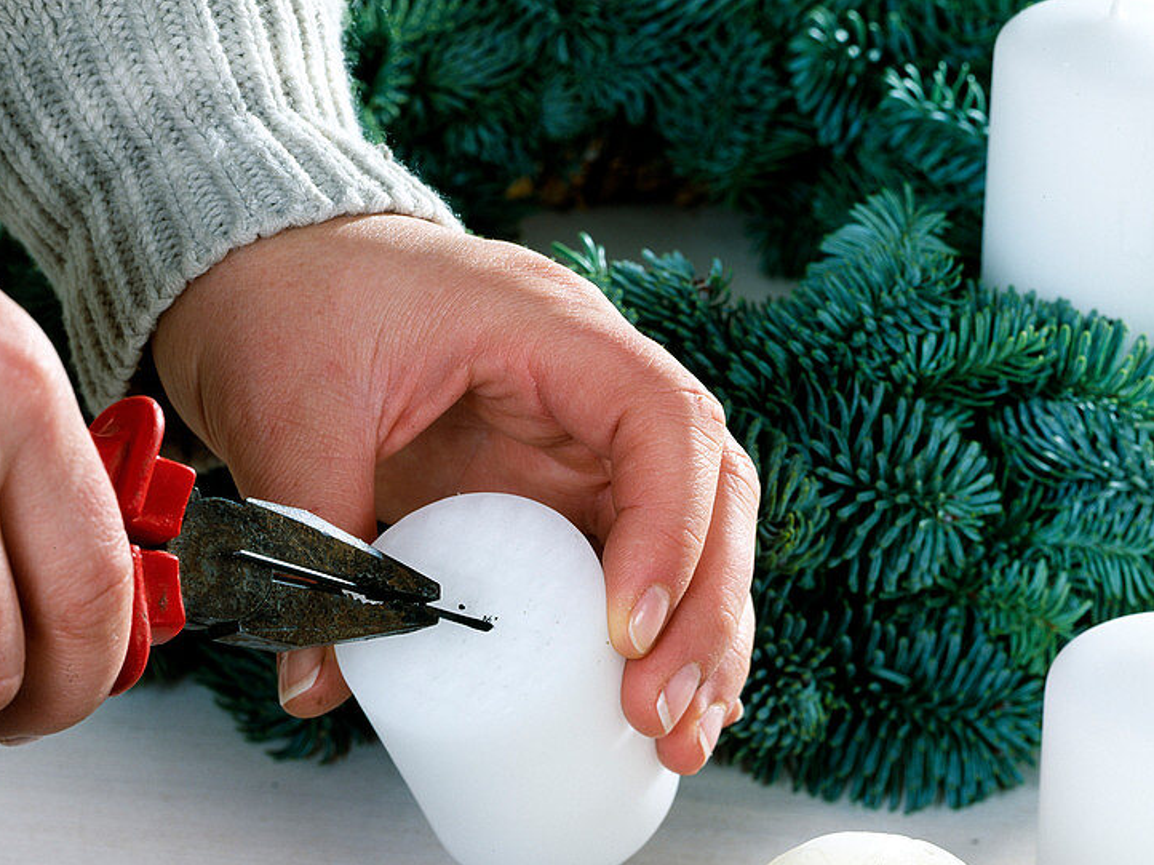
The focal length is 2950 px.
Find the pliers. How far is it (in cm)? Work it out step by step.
Position in the image: (243, 562)
Edges: (88, 430), (486, 627)
Apparent span = √((486 - 88)² + (627 - 430)²) = 444 px
True span ≈ 8.9 cm
Depth = focal length · true span / apparent span = 2950 · 8.9 / 444 = 59.1 cm
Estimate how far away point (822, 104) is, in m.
0.851
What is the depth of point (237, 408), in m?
0.674
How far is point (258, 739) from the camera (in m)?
0.742
